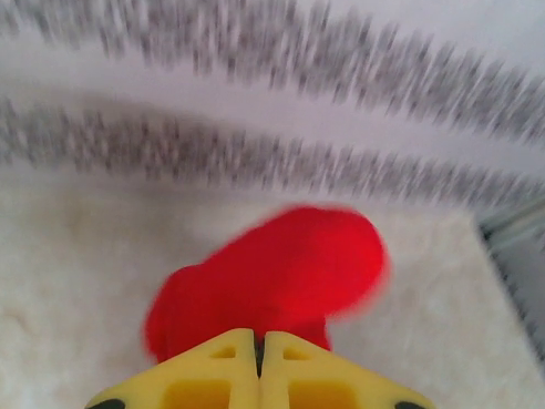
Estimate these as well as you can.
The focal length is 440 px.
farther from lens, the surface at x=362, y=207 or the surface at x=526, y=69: the surface at x=362, y=207
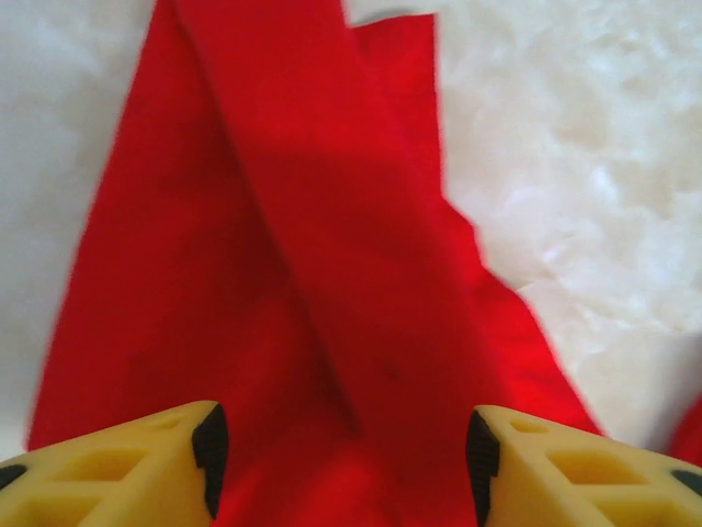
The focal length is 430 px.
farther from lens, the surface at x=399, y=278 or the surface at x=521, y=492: the surface at x=399, y=278
